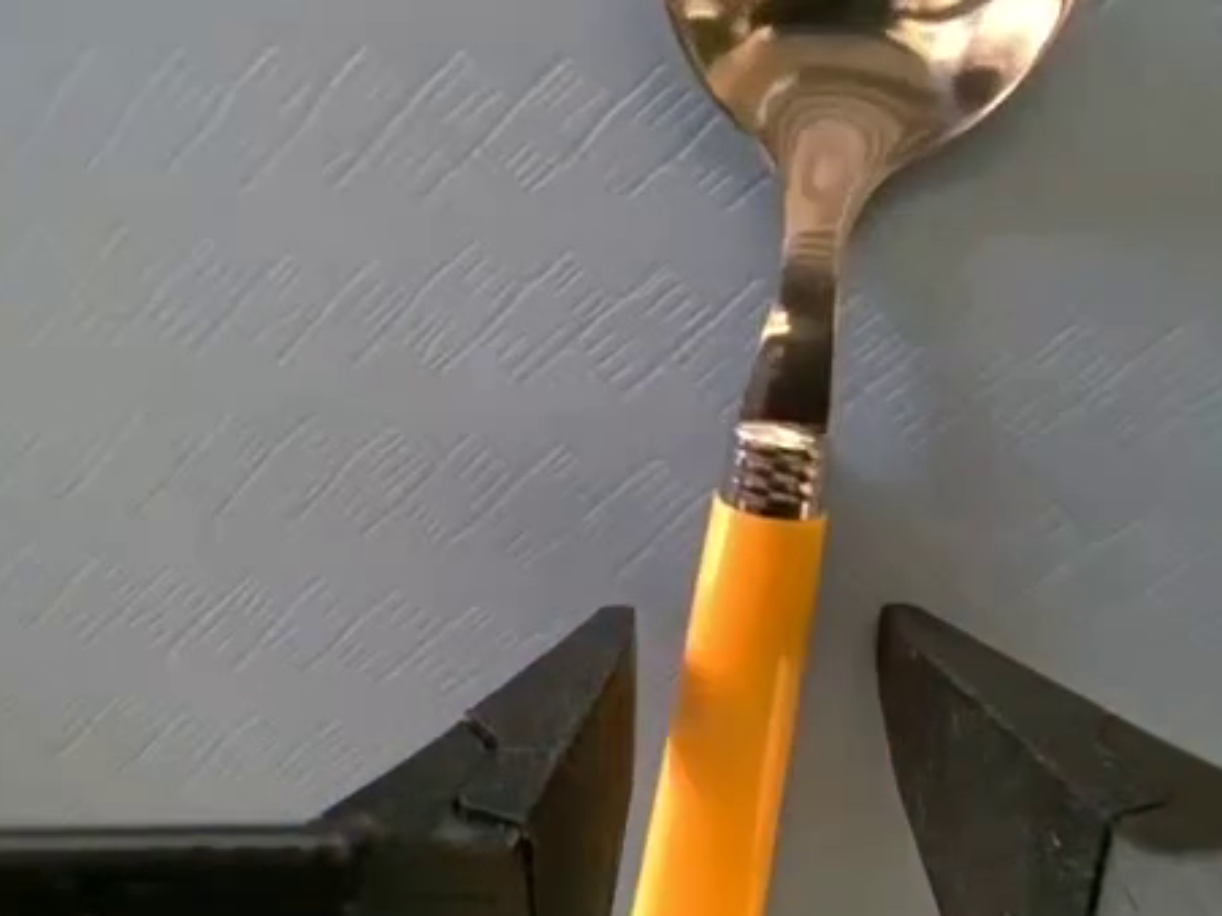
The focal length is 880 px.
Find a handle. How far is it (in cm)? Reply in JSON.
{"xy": [727, 757], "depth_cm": 10.5}
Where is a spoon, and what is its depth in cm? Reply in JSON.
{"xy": [860, 79], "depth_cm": 8.7}
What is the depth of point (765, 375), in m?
0.095
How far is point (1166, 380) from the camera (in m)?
0.098
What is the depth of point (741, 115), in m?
0.090
